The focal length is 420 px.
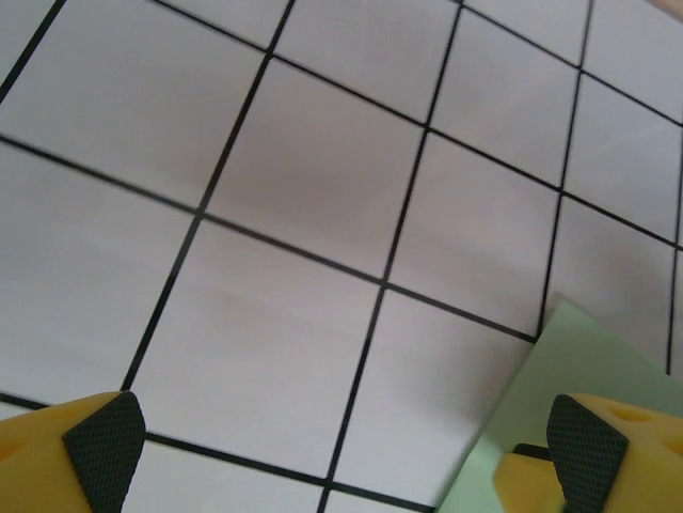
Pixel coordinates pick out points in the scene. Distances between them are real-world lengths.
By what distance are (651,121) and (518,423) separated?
0.812ft

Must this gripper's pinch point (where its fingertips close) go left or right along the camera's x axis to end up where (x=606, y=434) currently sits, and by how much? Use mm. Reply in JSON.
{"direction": "right", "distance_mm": 46}

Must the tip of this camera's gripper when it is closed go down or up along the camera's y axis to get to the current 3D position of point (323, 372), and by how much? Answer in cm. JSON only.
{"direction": "down", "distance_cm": 2.1}

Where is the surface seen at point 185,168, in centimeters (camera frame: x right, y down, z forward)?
(-7.6, -4.4, 20.6)

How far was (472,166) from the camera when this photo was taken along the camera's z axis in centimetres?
25.6

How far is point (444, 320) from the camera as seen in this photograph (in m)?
0.229

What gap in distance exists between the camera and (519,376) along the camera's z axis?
0.235 m

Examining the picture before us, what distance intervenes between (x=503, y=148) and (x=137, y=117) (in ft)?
0.692

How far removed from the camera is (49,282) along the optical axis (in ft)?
0.591

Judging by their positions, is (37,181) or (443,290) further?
(443,290)

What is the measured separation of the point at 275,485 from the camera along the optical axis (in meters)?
0.189

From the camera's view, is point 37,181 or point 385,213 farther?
point 385,213

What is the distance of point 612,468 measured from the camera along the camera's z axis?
73 mm

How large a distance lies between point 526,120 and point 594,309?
0.128 meters

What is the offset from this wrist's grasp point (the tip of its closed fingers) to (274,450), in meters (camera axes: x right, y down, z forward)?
(-0.031, 0.053, 0.098)

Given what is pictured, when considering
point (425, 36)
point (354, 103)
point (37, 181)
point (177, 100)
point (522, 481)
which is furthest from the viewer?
point (425, 36)

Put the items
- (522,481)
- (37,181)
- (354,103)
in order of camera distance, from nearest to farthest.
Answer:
1. (522,481)
2. (37,181)
3. (354,103)

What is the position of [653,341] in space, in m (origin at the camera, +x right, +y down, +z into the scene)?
(0.202, 0.053, 0.268)

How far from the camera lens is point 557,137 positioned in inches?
11.02

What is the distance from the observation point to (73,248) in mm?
185

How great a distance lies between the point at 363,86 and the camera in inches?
9.65

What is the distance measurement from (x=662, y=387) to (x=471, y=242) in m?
0.157

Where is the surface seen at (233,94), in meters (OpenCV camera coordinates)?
(-0.056, -0.087, 0.221)

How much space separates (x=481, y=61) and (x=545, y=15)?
2.99 inches

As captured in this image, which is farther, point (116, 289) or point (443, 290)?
point (443, 290)

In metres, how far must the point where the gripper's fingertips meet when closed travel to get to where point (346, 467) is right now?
0.124

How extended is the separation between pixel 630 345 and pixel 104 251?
0.303 meters
